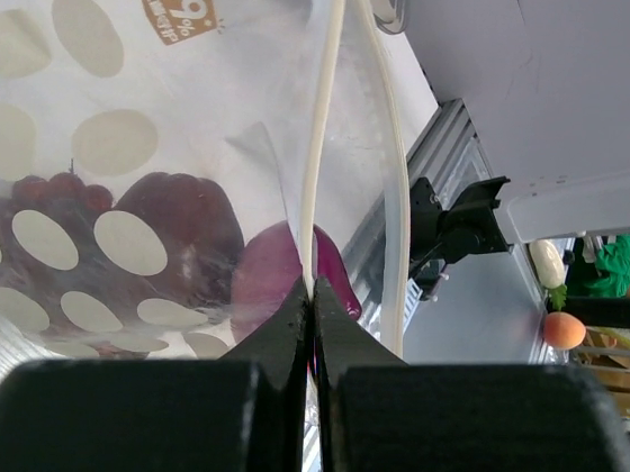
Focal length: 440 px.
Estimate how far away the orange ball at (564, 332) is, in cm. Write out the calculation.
Physical span ≈ 7.7 cm
Endpoints: (564, 312), (564, 350)
Apparent span = 350 - 312 = 38 px
Distance from the camera = focal length × physical span / apparent span = 440 × 7.7 / 38 = 89.2 cm
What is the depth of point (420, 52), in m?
0.734
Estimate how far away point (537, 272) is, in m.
0.946
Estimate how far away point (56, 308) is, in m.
0.278
